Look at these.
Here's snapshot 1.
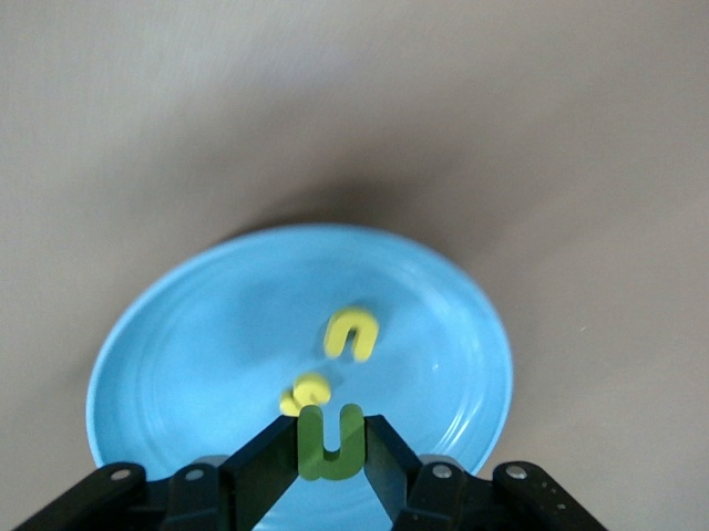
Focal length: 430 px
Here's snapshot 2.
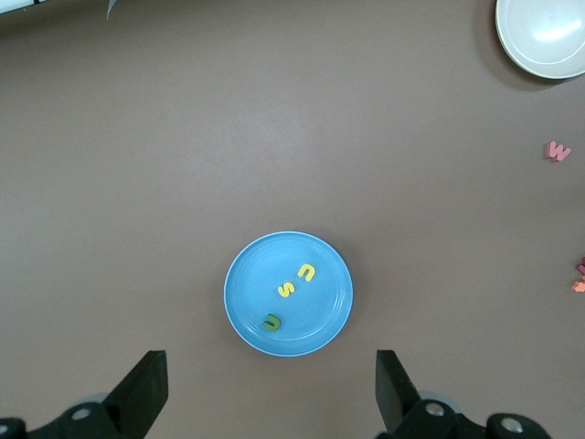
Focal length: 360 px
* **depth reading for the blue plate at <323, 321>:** 565 mm
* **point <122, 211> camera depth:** 545 mm
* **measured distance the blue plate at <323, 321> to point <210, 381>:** 211 mm
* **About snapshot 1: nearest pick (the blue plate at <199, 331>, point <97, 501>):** Point <97, 501>
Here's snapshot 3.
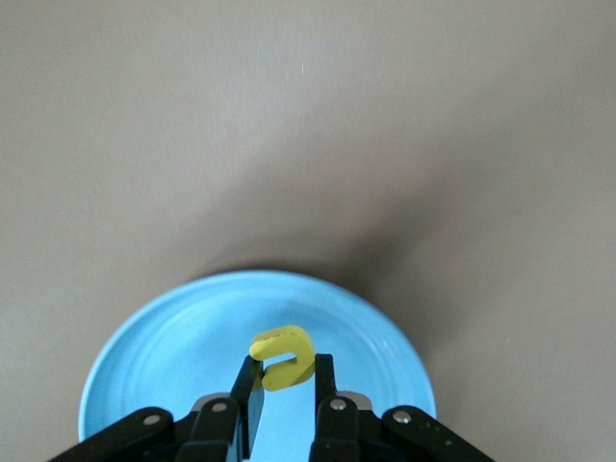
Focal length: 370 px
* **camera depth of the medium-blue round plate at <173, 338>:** 214 mm
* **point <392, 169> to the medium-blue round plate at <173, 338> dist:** 156 mm
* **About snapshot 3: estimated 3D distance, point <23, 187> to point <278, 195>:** 137 mm
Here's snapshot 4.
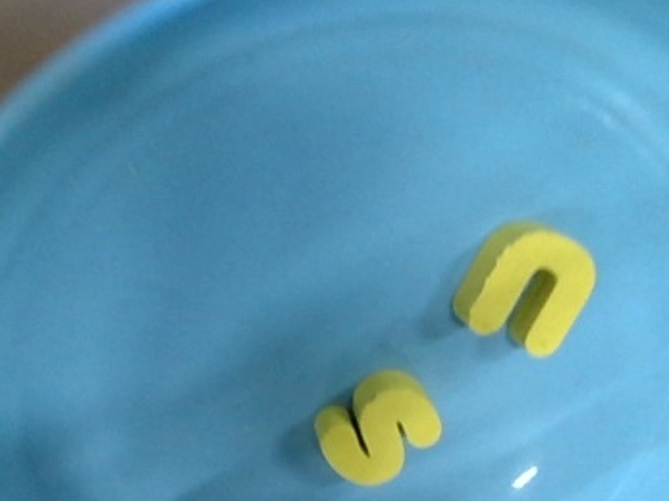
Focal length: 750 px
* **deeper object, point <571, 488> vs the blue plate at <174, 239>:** Point <571, 488>
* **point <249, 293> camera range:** 142 mm
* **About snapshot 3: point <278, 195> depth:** 205 mm
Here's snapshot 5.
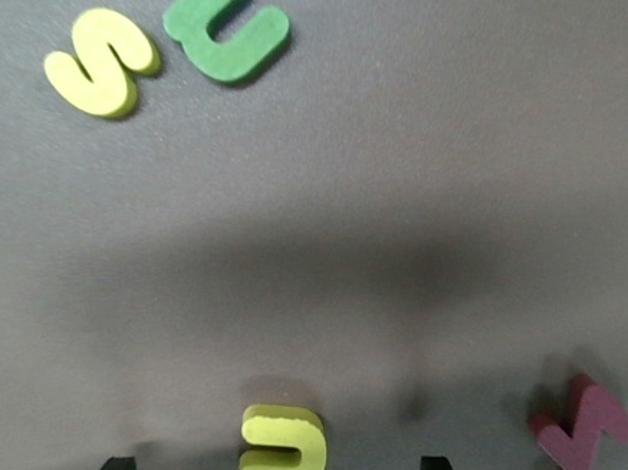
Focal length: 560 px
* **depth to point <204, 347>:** 151 mm
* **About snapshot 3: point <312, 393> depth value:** 225 mm
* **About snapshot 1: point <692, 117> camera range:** 206 mm
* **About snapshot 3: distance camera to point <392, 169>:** 205 mm
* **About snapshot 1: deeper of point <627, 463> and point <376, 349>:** Point <627, 463>
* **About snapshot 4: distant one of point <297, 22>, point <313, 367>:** Point <313, 367>
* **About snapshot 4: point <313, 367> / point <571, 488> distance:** 74 mm
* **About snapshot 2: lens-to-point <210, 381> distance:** 578 mm
